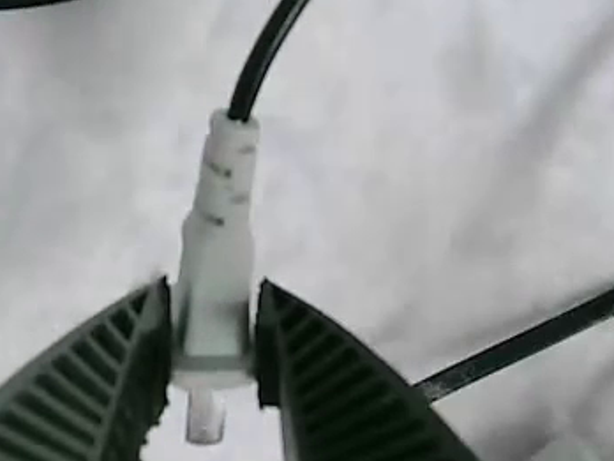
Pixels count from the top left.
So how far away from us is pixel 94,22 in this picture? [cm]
That's 13 cm.
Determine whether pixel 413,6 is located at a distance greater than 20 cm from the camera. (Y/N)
N
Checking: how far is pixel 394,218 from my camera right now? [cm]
16 cm from the camera.
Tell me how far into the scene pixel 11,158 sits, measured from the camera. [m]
Somewhere near 0.15 m.
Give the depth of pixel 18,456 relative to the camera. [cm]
That's 9 cm.
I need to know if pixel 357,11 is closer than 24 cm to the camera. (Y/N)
Y
